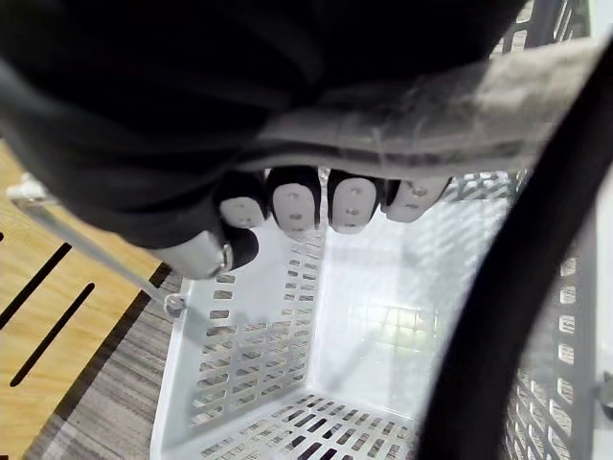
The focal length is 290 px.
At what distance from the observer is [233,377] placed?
259 millimetres

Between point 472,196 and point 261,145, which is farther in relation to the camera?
point 472,196

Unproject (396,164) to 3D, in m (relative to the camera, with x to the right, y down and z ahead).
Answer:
(0.022, -0.017, 0.065)

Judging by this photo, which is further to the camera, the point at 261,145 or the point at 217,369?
the point at 217,369

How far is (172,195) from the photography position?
71mm

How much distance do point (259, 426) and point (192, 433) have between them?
6.0 cm

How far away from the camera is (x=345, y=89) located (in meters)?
0.063

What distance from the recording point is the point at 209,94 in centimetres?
5.6

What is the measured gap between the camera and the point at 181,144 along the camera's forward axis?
0.061 meters

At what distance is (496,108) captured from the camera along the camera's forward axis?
5.4 cm

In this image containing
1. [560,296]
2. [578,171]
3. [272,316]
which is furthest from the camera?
[272,316]

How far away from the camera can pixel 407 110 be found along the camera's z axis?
0.060 meters

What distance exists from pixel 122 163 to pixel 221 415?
0.830 ft

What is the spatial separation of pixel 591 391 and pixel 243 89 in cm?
16.7

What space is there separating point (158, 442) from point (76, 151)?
22.5 centimetres

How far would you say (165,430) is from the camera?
8.22 inches

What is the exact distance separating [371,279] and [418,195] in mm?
271

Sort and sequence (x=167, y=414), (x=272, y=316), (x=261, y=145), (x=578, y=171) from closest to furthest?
(x=578, y=171)
(x=261, y=145)
(x=167, y=414)
(x=272, y=316)

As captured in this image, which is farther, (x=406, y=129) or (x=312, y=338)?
(x=312, y=338)

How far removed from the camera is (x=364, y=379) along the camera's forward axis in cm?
33.8

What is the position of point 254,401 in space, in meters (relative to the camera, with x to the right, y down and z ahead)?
(-0.043, 0.153, 0.278)

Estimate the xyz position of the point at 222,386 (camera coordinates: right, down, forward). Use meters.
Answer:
(-0.066, 0.126, 0.252)

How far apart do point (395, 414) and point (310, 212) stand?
29.9 centimetres
